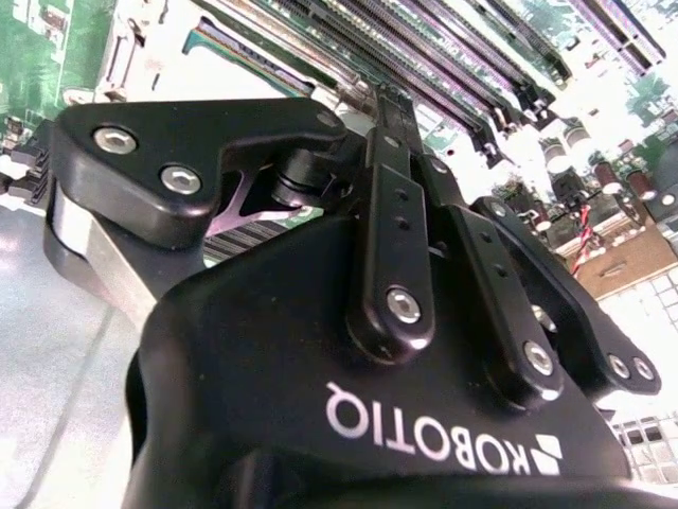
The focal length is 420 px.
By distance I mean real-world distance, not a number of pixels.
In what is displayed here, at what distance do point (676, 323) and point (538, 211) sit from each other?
0.06 metres

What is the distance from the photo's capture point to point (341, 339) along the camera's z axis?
6.1cm

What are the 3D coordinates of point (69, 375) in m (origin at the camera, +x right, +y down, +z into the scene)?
(-0.105, 0.048, 0.163)

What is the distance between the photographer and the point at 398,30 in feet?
0.41

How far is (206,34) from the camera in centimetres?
12.6

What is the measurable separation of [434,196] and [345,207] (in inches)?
0.90

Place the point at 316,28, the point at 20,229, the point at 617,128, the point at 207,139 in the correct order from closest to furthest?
the point at 207,139 → the point at 316,28 → the point at 617,128 → the point at 20,229

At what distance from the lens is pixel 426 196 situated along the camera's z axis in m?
0.10

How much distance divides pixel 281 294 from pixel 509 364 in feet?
0.12

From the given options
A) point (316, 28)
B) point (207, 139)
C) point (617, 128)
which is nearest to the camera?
point (207, 139)

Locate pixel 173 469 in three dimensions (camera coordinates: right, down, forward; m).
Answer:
(-0.018, 0.023, 0.045)

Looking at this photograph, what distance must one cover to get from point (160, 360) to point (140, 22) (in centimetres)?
11.4

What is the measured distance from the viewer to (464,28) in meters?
0.12

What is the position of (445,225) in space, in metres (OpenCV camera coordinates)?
(0.024, -0.006, 0.095)

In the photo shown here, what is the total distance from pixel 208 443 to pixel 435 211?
73mm

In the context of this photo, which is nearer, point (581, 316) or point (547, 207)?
point (581, 316)

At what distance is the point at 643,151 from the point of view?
0.16m

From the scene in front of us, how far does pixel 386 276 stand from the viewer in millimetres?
67

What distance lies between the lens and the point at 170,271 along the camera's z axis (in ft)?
0.23

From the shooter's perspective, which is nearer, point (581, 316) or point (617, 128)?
point (581, 316)

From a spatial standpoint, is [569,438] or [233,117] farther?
[233,117]

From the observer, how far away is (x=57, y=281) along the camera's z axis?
0.18 meters

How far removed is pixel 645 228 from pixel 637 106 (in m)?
0.05
